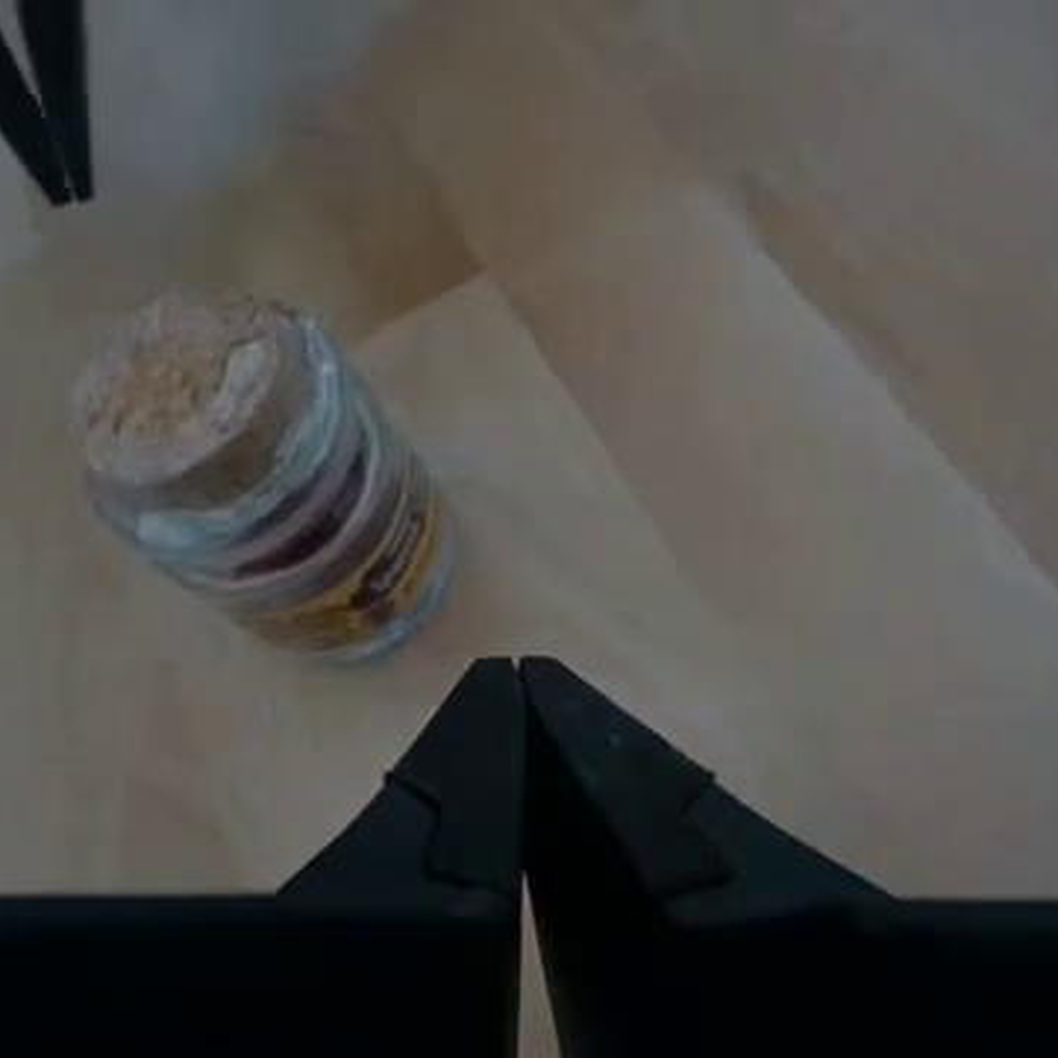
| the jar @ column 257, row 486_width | 3.7 cm |
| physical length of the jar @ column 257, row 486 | 6.6 cm |
